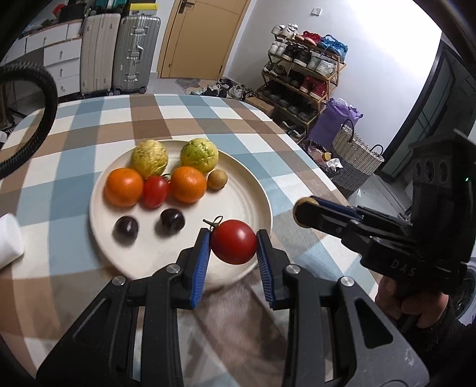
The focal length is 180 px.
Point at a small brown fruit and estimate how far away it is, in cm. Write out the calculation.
Pixel: (217, 180)
Endpoints: (217, 169), (217, 190)
Span in pixels = 190 - 169 = 21 px
Physical span ≈ 2.5 cm
Depth = focal length * physical span / span in pixels = 180 * 2.5 / 21 = 21.4 cm
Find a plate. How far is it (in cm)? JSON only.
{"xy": [262, 190], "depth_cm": 22.7}
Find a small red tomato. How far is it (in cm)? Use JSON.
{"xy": [155, 195], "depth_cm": 17.6}
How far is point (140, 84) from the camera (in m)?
1.27
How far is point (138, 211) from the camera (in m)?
0.18
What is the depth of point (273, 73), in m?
1.39
